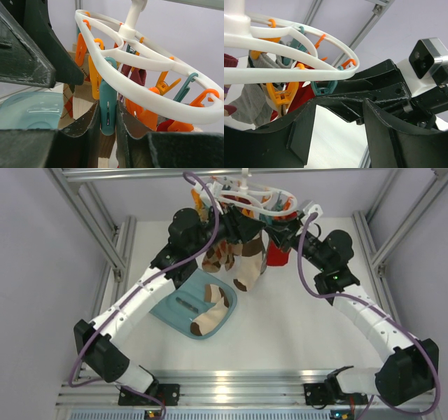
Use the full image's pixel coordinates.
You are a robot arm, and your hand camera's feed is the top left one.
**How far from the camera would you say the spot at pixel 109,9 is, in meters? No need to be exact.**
Close to 0.62 m.

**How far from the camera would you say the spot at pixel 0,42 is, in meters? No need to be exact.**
Close to 0.09 m.

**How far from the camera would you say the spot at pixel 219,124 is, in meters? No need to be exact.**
Close to 0.45 m.

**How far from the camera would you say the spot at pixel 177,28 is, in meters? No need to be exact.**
Close to 0.44 m.

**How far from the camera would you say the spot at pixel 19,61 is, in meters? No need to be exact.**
Close to 0.09 m.

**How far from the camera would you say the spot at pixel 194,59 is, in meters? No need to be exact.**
Close to 0.43 m.

